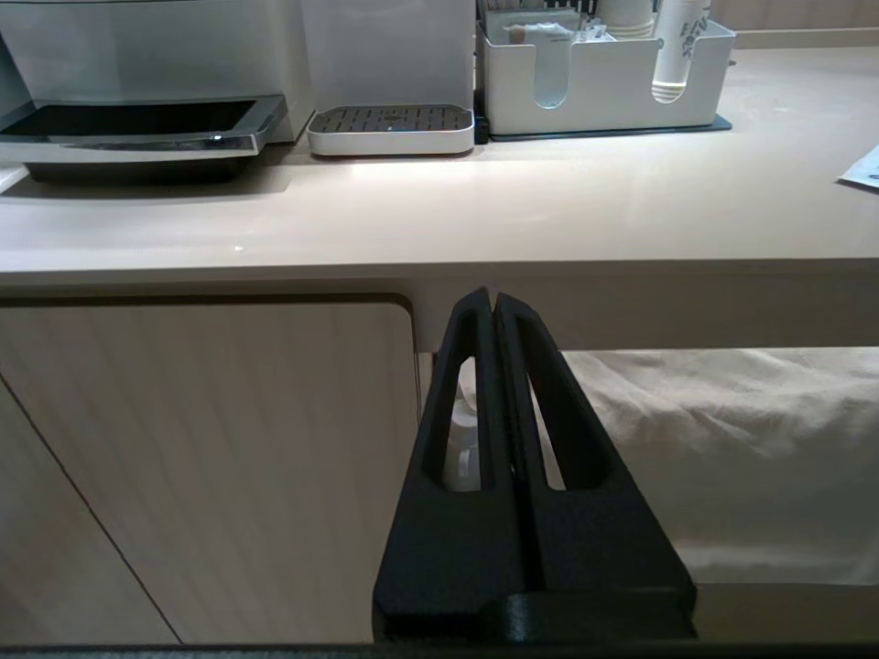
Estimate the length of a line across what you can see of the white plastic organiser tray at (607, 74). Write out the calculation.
True span ~ 9.6 cm
Edge pixels: (606, 42), (610, 129)
Span in the image = sqrt((610 - 606)**2 + (129 - 42)**2) = 87 px
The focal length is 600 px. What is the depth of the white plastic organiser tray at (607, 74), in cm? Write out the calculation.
Depth = focal length * true span / span in the image = 600 * 9.6 / 87 = 66.2 cm
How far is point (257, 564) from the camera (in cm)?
78.6
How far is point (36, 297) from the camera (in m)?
0.533
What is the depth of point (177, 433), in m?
0.620
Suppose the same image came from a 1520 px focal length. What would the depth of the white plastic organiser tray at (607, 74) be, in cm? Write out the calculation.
Depth = focal length * true span / span in the image = 1520 * 9.6 / 87 = 167.7 cm
